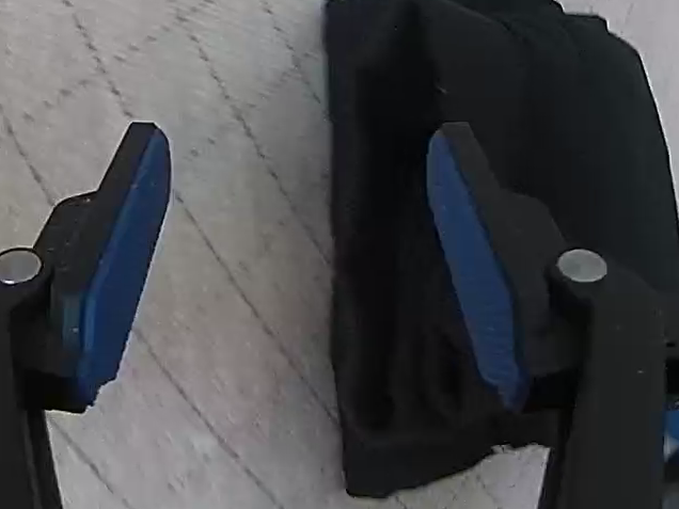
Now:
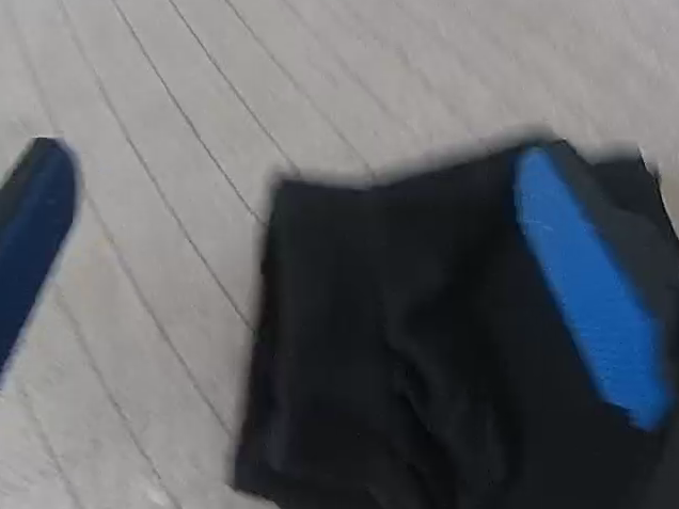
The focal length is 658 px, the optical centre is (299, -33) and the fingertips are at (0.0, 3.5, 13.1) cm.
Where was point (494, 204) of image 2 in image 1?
[533, 42]
